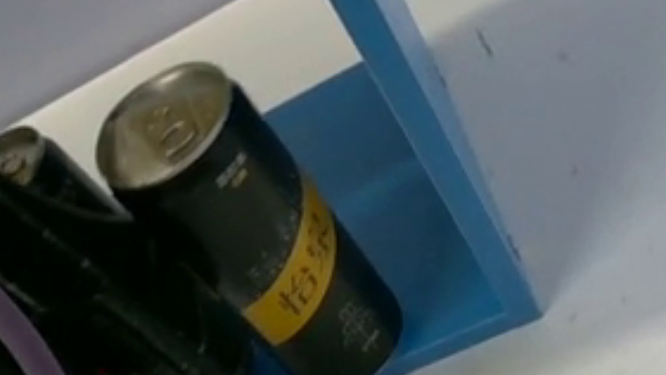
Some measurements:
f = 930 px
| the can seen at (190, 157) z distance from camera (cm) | 29 |
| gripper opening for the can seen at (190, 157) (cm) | 5 |
